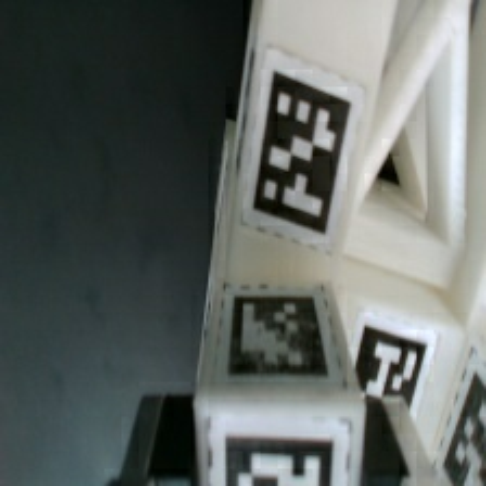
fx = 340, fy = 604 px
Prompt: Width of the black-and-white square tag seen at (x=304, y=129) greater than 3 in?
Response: no

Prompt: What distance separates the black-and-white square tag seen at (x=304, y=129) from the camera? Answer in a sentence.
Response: The camera sees the black-and-white square tag seen at (x=304, y=129) at a depth of 3.9 in.

